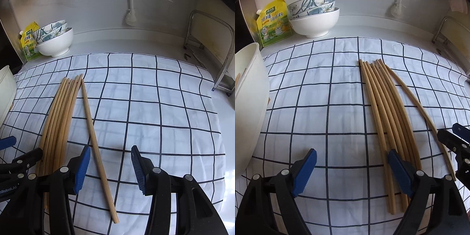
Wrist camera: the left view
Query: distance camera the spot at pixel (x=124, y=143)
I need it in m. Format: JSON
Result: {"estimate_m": 0.14}
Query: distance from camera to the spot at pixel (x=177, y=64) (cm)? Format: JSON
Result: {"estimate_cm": 18}
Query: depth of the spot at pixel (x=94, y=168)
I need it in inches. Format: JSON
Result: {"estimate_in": 5}
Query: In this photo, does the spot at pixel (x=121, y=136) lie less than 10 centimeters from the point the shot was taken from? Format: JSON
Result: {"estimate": false}
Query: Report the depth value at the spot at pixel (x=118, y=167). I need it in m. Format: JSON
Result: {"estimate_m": 0.12}
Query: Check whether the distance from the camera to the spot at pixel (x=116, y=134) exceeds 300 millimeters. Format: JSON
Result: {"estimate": false}
